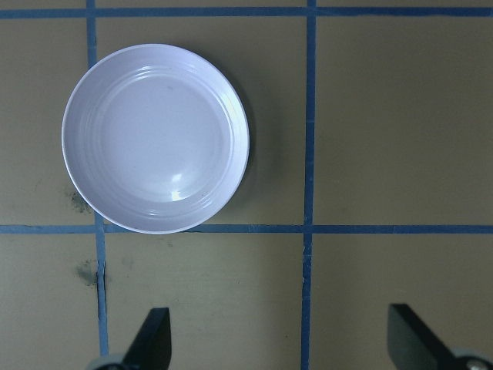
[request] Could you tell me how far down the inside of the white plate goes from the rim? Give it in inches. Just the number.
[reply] 0.9
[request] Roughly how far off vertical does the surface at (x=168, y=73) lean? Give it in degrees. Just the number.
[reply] 66
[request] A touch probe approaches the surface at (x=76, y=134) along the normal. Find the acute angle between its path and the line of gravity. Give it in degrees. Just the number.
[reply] 37
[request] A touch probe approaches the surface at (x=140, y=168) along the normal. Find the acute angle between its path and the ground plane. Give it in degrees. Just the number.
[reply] 89
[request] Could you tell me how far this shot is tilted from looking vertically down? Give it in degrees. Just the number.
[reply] 6
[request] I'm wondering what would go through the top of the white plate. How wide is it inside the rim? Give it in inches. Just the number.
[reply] 7.5
